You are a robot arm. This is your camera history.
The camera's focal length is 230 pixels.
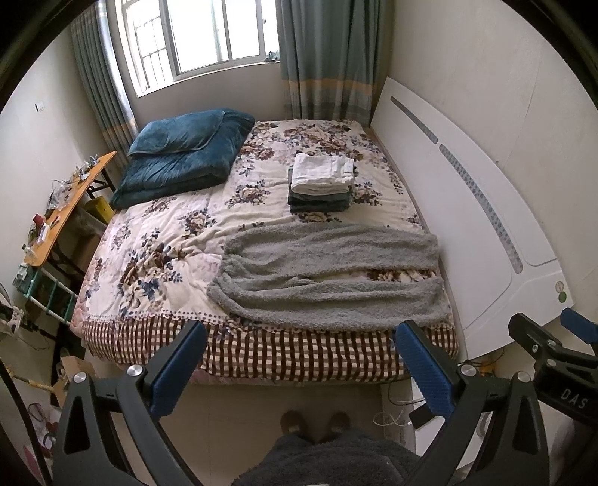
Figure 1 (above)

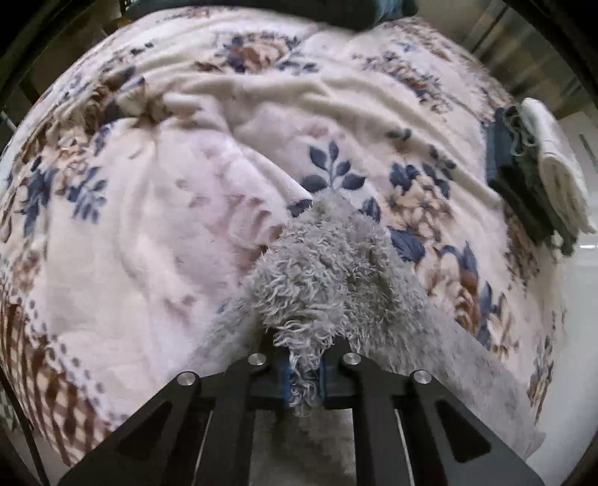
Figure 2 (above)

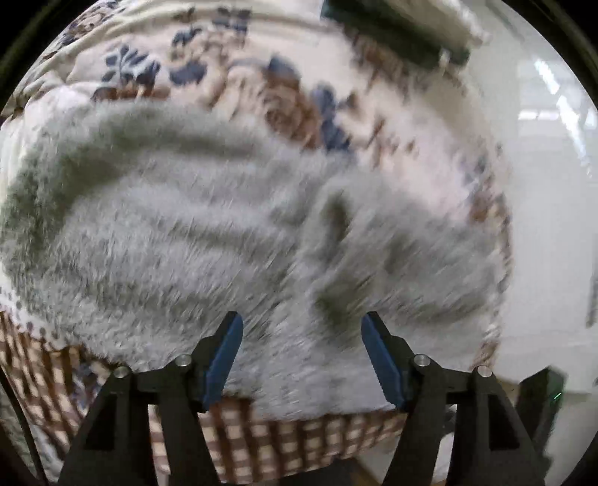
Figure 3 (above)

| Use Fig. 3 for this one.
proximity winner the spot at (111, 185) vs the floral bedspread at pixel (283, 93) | spot at (111, 185) |
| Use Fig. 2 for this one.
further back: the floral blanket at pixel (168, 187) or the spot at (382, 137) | spot at (382, 137) |
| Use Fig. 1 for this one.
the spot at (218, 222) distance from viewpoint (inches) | 40 |
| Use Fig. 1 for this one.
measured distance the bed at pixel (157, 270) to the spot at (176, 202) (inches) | 18 |
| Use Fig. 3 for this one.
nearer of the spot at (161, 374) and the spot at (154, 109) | spot at (161, 374) |
